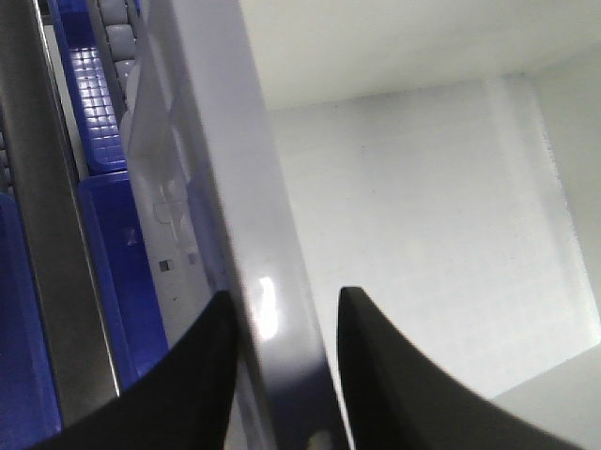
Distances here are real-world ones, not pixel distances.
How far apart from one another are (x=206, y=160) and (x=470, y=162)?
321mm

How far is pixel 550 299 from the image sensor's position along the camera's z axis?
0.39m

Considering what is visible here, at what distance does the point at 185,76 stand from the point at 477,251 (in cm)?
31.7

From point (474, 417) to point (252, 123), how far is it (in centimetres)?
7.0

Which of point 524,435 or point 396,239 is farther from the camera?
point 396,239

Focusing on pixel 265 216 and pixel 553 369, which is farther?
pixel 553 369

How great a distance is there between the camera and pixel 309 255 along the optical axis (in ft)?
1.02

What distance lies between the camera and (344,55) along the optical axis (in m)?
0.25

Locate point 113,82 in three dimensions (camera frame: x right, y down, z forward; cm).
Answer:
(-15.0, -10.2, 39.5)

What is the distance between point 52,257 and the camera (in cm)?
31.5

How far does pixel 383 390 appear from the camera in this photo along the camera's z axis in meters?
0.08

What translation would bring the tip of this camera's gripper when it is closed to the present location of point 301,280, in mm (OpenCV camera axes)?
(2, -14, -21)

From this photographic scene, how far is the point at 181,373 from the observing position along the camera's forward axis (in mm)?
79

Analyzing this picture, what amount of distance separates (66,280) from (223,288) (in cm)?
24.7

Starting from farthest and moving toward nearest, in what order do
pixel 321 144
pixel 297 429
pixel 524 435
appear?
pixel 321 144
pixel 297 429
pixel 524 435

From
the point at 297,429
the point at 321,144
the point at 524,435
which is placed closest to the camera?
the point at 524,435

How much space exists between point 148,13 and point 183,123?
0.03 m

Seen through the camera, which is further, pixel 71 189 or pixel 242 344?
pixel 71 189

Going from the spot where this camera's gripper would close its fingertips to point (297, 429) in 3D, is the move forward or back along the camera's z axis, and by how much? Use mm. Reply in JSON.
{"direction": "back", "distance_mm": 26}

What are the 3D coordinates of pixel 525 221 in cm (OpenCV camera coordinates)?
(19.6, 1.5, 39.3)

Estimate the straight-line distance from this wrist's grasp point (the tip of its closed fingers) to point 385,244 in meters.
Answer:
0.22

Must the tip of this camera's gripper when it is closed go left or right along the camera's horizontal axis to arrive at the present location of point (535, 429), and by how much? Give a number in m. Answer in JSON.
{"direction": "right", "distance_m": 0.033}

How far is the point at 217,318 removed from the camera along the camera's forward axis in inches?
3.89

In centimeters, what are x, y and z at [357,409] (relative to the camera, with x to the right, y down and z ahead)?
(1.4, 4.2, 9.7)

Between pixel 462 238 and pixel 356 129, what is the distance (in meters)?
0.12

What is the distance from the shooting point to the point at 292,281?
3.89 inches

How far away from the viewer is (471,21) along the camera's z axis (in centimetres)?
28.3
